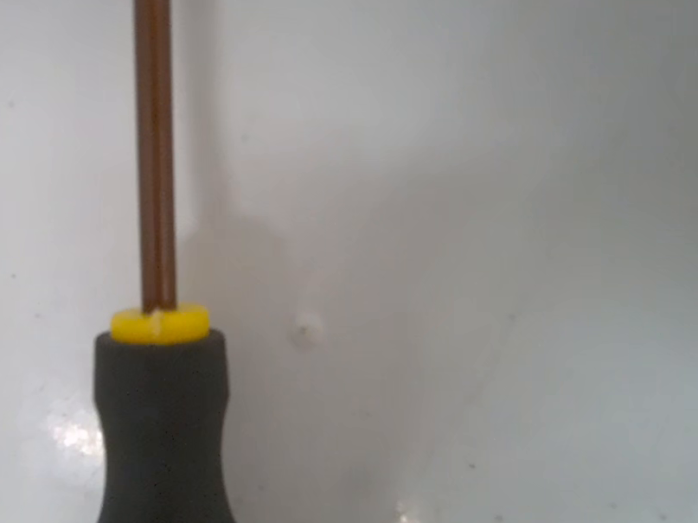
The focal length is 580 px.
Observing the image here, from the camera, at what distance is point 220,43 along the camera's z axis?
0.088 meters

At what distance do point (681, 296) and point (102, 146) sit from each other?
89 mm

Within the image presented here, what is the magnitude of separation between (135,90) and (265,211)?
0.087ft

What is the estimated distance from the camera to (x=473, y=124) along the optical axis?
9.5 centimetres

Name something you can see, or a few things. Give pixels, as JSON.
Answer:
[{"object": "screwdriver", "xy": [163, 477]}]

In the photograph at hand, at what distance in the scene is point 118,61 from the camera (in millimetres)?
85

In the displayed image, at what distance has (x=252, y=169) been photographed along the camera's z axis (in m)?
0.092

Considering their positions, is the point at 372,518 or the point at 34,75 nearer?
the point at 34,75

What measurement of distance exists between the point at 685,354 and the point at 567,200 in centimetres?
2.8

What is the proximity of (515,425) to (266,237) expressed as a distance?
0.050m

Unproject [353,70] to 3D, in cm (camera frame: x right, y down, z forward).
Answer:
(0.0, -2.7, 9.2)

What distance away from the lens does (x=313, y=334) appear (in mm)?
98

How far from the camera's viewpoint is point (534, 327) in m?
0.101

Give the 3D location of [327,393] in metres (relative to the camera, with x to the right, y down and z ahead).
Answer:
(-0.004, 0.021, 0.100)

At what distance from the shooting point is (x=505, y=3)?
9.3cm

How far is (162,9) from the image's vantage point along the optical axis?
8.3 cm

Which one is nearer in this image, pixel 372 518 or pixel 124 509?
pixel 124 509
